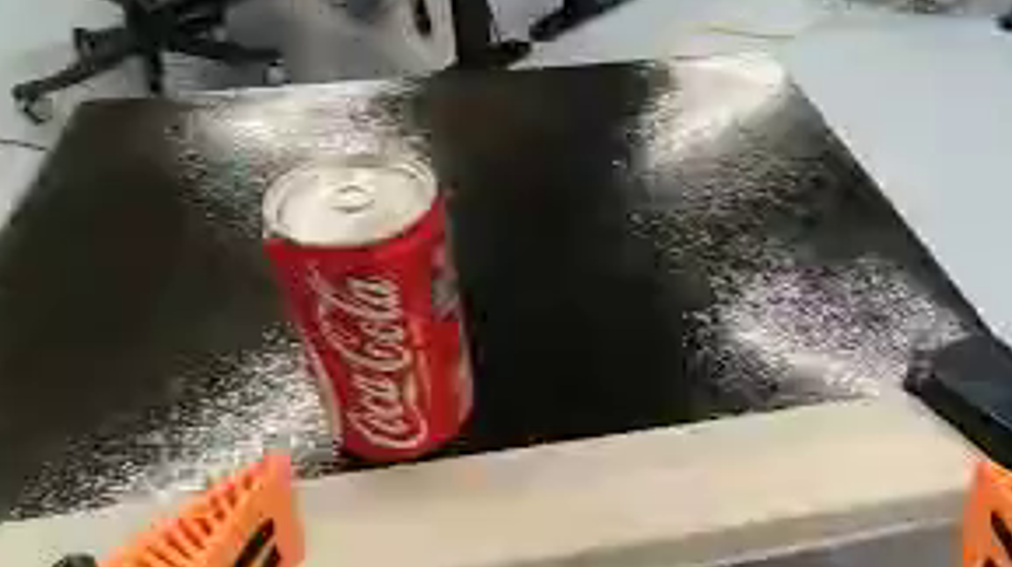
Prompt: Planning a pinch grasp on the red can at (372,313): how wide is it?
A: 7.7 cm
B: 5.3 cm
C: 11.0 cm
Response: B

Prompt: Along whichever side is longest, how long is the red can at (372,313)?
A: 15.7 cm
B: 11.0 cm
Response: B

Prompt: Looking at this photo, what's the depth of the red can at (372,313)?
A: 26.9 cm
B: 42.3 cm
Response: A

